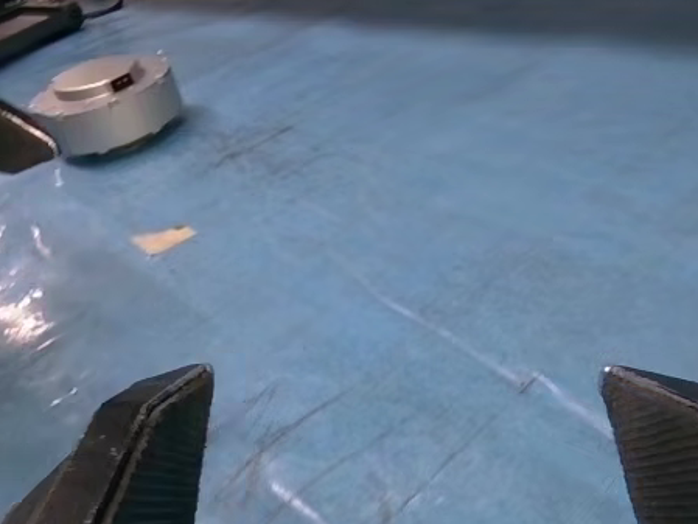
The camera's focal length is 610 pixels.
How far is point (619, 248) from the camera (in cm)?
21.4
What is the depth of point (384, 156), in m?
0.307
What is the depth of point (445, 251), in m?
0.234
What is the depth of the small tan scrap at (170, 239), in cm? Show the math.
Real size ≈ 2.8 cm
Opposite edges: (136, 247), (193, 235)
Size in pixels = √((193 − 136)² + (247 − 235)²) = 58 px
Depth = focal length × real size ÷ size in pixels = 610 × 2.8 ÷ 58 = 29.4 cm
